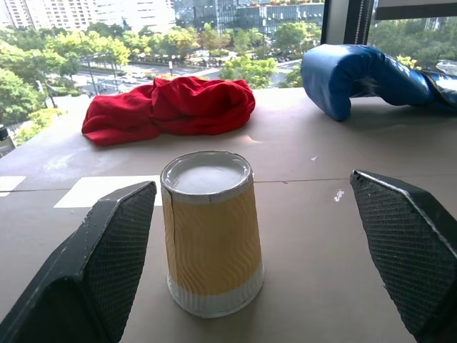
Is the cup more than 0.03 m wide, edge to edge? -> Yes
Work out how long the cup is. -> About 0.101 m
